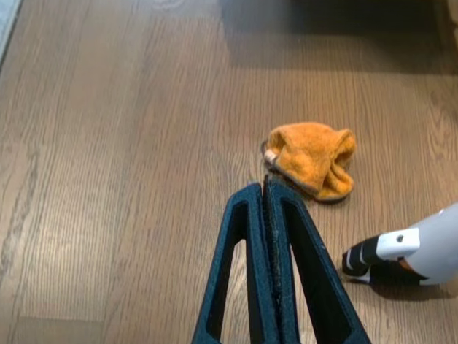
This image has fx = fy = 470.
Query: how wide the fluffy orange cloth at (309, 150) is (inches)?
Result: approximately 5.4 in
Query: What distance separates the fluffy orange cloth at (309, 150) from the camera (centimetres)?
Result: approximately 74.0 cm
